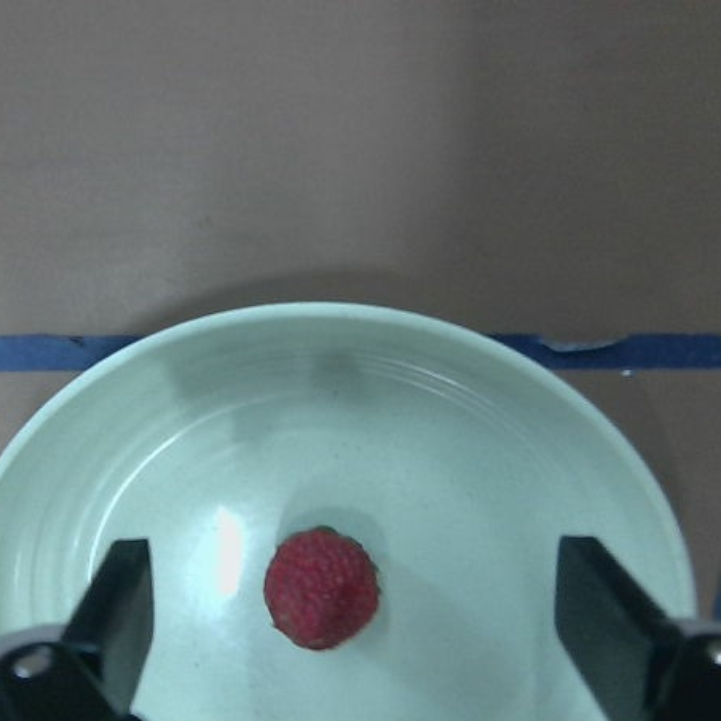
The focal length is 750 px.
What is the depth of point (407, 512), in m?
0.206
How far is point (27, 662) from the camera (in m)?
0.100
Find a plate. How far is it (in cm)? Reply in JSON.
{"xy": [243, 429], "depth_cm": 19.9}
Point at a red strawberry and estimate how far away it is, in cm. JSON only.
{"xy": [321, 590], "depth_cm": 19.8}
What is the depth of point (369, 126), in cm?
18.2
